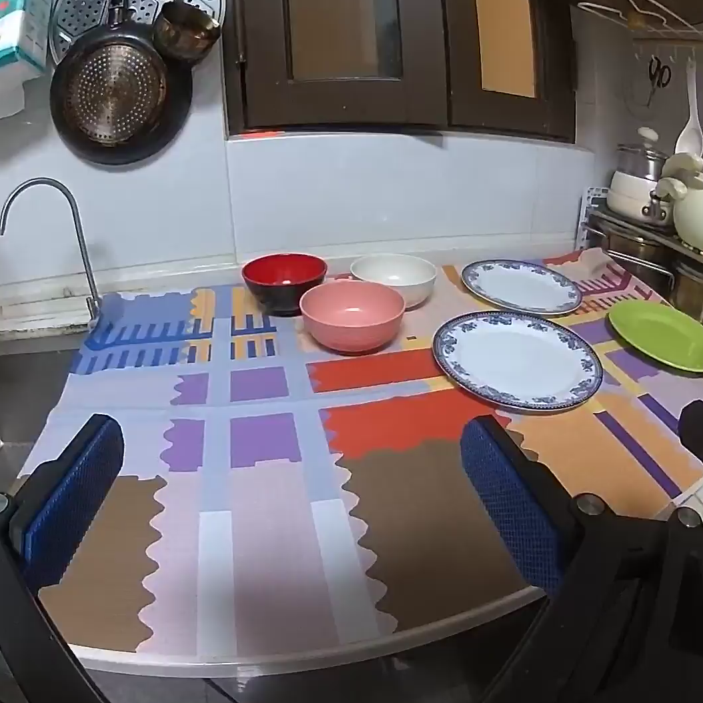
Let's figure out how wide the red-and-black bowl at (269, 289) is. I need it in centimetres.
9.4cm, roughly.
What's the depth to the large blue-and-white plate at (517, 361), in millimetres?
Looks like 434mm.
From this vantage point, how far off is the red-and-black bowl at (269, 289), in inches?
Depth: 20.9in.
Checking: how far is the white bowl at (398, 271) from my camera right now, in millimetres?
About 632mm.
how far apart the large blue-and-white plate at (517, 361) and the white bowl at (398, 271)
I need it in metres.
Just about 0.252m.
